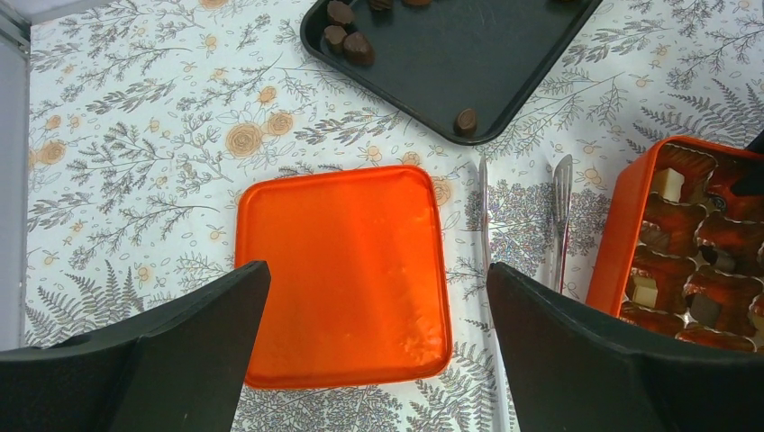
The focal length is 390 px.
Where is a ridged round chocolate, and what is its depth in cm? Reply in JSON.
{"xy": [359, 51], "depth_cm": 39.6}
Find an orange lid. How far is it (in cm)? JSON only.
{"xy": [341, 229], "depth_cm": 35.9}
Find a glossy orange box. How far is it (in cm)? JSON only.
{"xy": [611, 274], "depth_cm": 29.0}
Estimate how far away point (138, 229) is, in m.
0.385
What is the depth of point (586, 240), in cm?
33.5
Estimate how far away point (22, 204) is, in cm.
41.2
